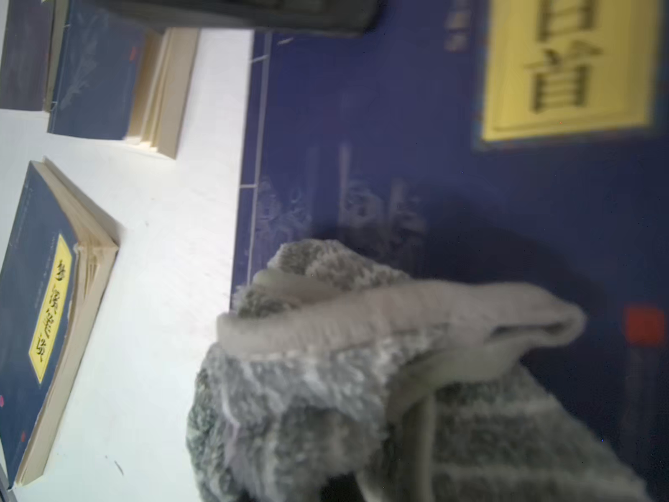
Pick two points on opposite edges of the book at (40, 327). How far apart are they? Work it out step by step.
True size: about 19.9 cm
Edges: (5, 461), (76, 195)
Apparent size = sqrt((76 - 5)^2 + (461 - 195)^2) = 275 px
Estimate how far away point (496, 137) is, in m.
0.08
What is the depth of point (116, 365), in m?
0.17
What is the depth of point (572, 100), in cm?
7.3
